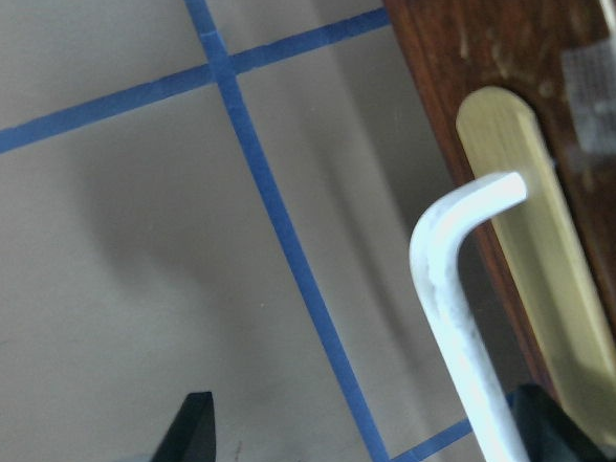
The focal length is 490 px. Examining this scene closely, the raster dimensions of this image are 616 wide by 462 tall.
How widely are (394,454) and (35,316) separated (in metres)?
0.207

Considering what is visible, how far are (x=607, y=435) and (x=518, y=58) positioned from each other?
0.369 ft

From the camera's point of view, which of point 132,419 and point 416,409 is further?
point 416,409

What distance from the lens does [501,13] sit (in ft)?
0.402

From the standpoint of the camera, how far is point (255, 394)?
0.263 meters

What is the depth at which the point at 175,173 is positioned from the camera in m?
0.248

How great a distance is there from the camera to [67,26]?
9.18 inches

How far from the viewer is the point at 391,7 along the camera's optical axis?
156mm

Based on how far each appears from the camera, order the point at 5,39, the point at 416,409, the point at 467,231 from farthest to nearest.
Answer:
the point at 416,409
the point at 5,39
the point at 467,231

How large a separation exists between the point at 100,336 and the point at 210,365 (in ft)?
0.184

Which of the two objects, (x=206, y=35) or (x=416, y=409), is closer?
(x=206, y=35)

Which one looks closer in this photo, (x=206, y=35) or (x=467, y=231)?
(x=467, y=231)

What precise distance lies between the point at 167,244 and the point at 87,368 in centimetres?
7.2

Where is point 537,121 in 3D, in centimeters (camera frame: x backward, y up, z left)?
(-12.5, 2.9, -6.0)

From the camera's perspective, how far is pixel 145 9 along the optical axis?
0.240 m

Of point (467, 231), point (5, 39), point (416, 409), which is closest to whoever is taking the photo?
point (467, 231)

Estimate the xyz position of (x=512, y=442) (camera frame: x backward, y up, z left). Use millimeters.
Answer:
(-134, -59, -57)

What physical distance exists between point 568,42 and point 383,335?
0.197m

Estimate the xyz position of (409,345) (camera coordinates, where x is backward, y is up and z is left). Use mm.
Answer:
(-281, -66, -59)

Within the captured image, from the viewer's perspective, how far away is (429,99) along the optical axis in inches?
6.24

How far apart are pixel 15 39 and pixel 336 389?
239 mm

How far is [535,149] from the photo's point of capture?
125mm

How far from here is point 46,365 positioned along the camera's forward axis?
23.9cm
